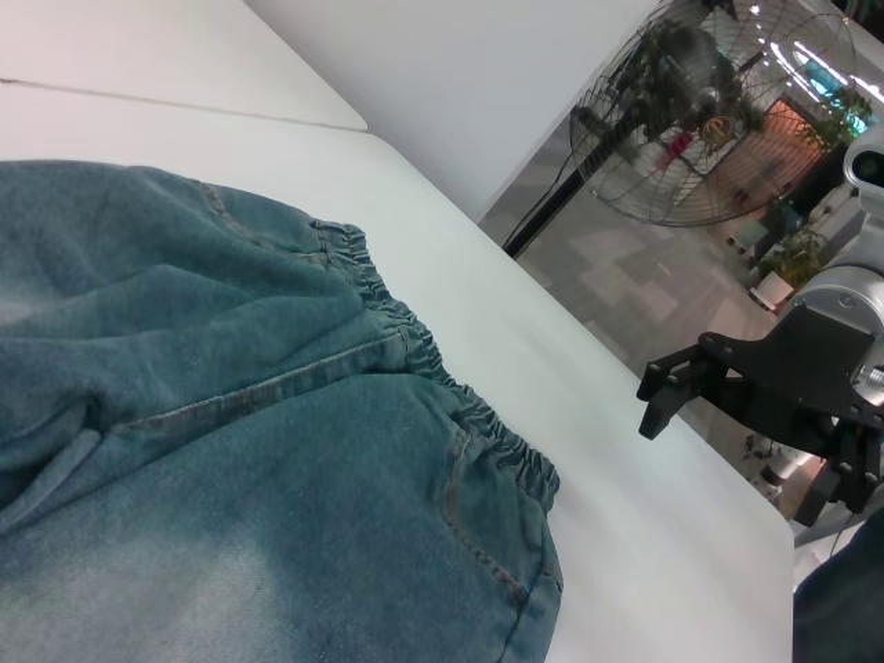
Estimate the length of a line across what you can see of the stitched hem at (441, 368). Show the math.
True size ≈ 23.9 cm
Edges: (321, 221), (552, 505)
Size in pixels = √((552 - 321)² + (505 - 221)²) = 366 px
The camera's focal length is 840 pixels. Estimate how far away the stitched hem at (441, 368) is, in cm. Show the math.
Depth = focal length · true size / size in pixels = 840 · 23.9 / 366 = 54.9 cm
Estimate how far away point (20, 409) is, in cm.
28.5
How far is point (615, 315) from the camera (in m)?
2.89
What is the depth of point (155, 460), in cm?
31.0
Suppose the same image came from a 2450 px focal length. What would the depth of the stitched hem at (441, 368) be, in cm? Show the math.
Depth = focal length · true size / size in pixels = 2450 · 23.9 / 366 = 160.0 cm
